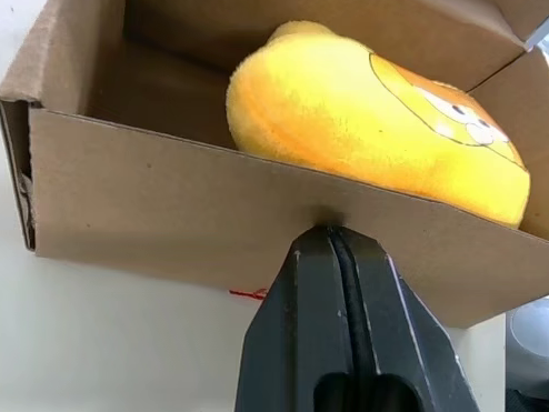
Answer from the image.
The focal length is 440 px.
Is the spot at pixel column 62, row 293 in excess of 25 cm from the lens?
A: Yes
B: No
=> B
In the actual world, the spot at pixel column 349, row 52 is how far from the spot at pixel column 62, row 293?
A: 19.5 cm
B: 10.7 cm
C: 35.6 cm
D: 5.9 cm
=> B
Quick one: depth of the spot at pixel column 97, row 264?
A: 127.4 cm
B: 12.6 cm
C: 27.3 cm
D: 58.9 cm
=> B
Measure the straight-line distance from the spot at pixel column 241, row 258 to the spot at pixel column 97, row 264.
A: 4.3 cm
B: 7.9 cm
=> A
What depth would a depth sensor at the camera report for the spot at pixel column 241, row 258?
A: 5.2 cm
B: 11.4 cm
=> B
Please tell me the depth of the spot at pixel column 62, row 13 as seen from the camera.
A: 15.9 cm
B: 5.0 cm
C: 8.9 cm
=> C
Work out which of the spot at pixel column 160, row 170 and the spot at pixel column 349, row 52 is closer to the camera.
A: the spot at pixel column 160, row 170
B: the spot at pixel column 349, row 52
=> A
